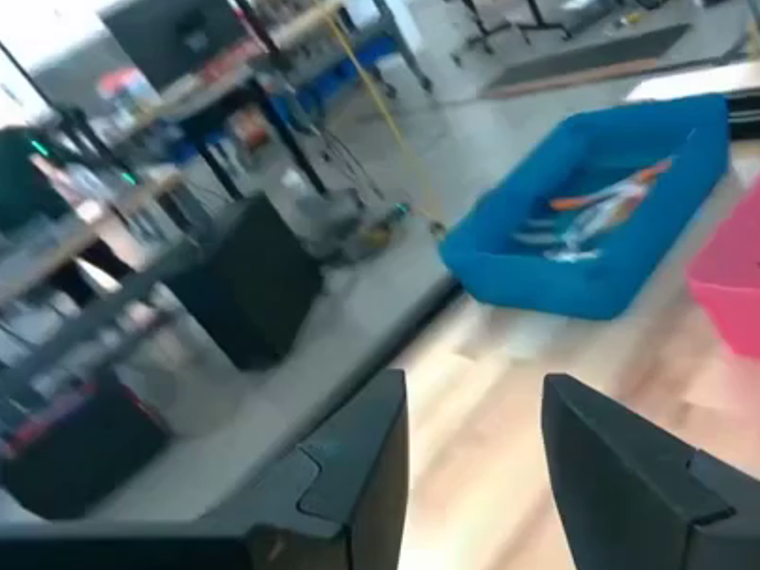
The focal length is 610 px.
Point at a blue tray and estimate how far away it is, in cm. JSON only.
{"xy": [567, 269], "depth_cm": 46.4}
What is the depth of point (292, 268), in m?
2.858
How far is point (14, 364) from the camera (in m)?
2.543
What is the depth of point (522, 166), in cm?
65.1
